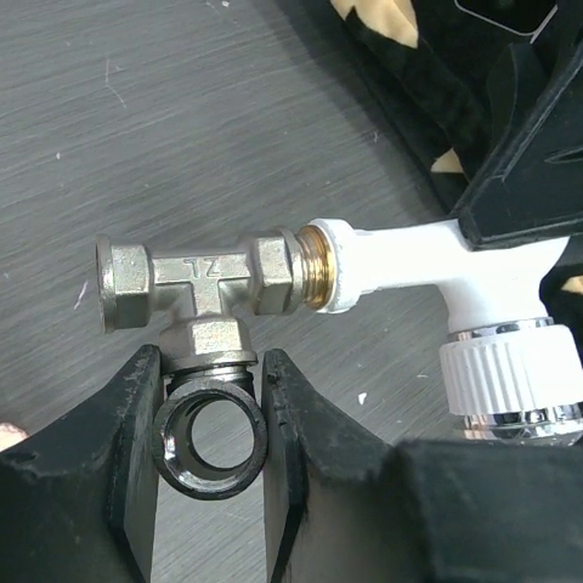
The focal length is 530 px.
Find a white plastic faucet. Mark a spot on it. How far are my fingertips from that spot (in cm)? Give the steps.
Where the fingertips would meet: pixel (209, 357), depth: about 14.9 cm
White plastic faucet: pixel (509, 357), depth: about 15.7 cm
Forward = object depth - fingertip depth = 15.7 - 14.9 = 0.8 cm
Right of the fingertips: about 9.0 cm
Down from the fingertips: about 0.1 cm
Total distance = sqrt(forward^2 + right^2 + down^2) = sqrt(0.8^2 + 9.0^2 + 0.1^2) = 9.0 cm
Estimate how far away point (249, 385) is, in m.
0.129
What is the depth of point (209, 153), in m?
0.474
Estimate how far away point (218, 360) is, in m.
0.126
